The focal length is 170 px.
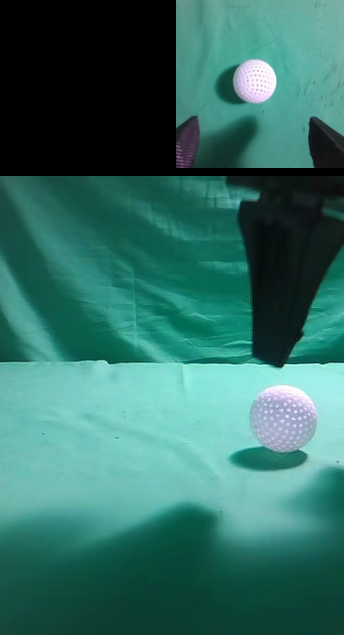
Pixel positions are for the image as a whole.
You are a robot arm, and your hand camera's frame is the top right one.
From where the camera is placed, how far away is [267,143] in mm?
192

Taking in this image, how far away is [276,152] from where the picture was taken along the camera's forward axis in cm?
19.3

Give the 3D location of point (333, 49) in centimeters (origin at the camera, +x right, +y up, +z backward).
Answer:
(7.5, 3.5, -17.8)

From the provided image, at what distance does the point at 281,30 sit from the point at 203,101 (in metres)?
0.114

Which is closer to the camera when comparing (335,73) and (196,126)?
(196,126)

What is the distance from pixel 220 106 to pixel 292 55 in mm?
95

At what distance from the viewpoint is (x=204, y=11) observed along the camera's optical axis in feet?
0.582

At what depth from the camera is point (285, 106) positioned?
0.186 metres

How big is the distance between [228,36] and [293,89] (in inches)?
3.53

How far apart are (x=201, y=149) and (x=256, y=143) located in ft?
0.202

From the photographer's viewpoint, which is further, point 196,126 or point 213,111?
point 213,111

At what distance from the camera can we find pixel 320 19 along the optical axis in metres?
0.175

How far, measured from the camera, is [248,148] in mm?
193

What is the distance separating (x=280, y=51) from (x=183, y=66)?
106 millimetres

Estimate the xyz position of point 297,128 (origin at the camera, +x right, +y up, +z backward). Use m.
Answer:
(0.040, -0.048, -0.189)

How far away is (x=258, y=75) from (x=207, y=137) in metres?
0.101

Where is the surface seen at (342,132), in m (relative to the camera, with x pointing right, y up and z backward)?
(0.087, -0.052, -0.188)

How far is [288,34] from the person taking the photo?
0.583 feet

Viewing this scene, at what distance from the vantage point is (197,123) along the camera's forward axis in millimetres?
111

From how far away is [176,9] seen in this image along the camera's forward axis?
0.585ft
